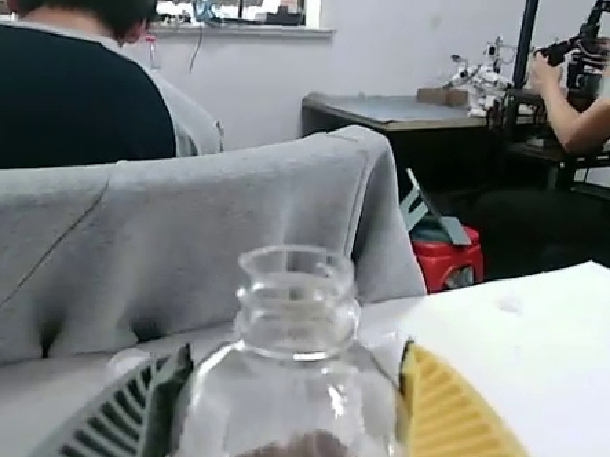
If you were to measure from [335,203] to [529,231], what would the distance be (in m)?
1.02

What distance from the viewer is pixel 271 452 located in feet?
0.33

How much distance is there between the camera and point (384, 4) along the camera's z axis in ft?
6.76

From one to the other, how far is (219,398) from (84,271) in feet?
1.00

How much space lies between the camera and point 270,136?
207.3 centimetres

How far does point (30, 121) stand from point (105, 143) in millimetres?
68

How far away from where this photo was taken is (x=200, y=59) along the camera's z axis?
190.1 cm

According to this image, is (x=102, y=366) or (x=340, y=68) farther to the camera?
(x=340, y=68)

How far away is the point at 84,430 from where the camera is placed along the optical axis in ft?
0.30

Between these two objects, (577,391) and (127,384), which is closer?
(127,384)

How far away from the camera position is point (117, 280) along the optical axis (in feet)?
1.32

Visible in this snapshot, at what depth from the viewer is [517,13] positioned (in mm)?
2242

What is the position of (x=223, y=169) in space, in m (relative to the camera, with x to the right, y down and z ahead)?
(-0.051, -0.037, 0.385)

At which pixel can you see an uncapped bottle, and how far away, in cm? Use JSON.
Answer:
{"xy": [288, 453], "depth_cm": 10.0}

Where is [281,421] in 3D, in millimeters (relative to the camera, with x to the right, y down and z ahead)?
(-4, 32, 102)

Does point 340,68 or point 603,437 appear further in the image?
point 340,68

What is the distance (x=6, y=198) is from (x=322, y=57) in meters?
1.82

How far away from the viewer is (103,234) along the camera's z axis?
36.0cm
